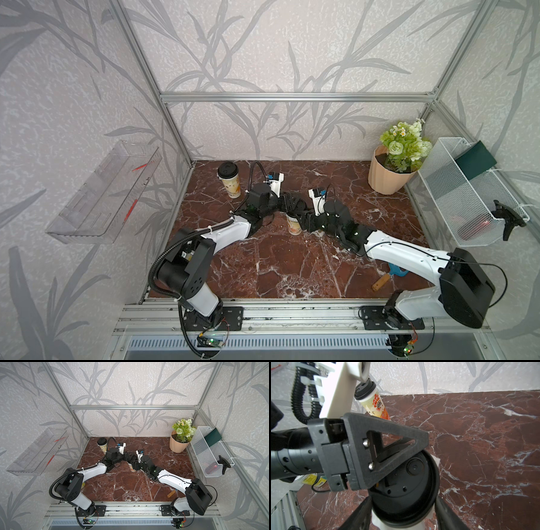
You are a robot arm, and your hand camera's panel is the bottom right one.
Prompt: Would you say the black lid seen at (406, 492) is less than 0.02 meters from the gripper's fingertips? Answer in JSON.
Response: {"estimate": true}

